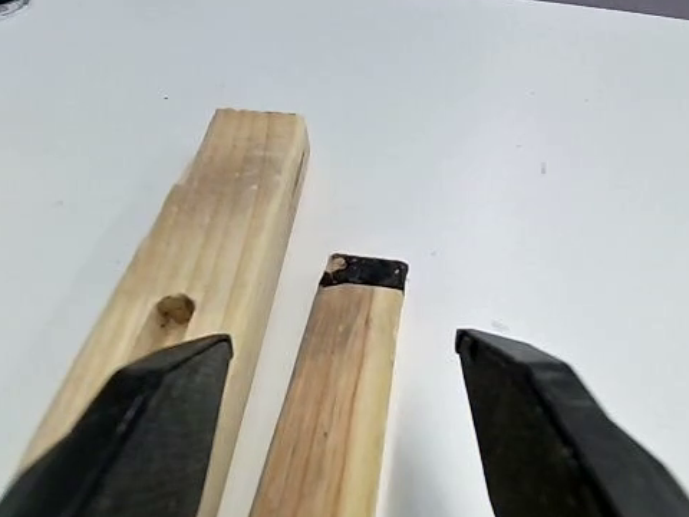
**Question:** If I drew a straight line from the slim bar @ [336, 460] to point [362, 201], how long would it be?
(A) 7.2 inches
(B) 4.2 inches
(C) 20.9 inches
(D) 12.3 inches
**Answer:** (B)

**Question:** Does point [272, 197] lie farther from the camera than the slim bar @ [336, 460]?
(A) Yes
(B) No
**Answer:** (A)

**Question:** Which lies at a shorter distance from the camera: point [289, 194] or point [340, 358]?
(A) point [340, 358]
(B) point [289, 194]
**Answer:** (A)

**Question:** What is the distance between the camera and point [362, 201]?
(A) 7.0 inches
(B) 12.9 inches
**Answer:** (A)

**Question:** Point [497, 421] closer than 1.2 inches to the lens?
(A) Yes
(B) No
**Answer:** (B)

